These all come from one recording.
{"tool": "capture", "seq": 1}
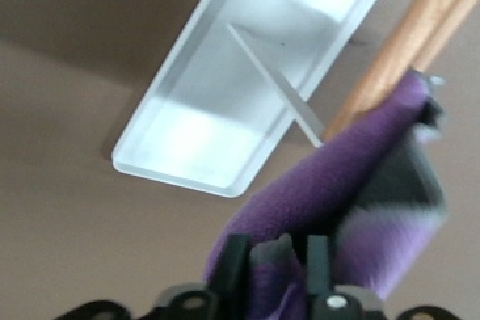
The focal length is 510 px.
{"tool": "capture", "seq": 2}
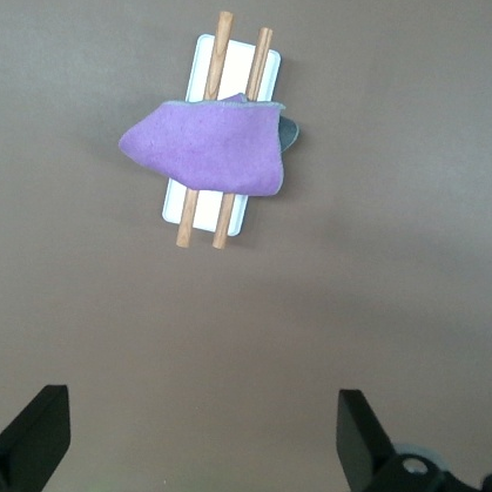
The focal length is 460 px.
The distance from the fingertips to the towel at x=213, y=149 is 0.341 meters.
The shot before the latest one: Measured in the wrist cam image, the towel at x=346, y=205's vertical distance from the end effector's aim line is 0.018 meters up.
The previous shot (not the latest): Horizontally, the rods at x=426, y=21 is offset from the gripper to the right.
